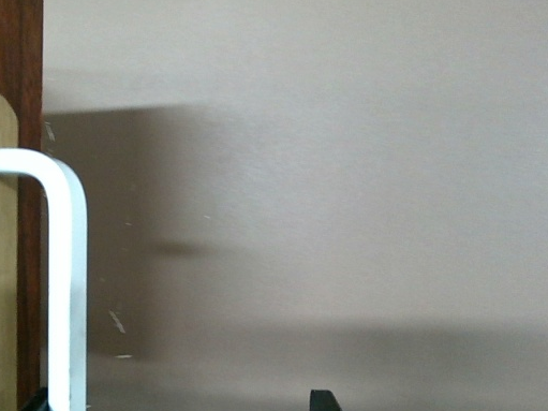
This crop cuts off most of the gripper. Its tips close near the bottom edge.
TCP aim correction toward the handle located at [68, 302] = Left 3.4 centimeters; up 4.7 centimeters
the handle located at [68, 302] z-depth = 12.6 centimeters
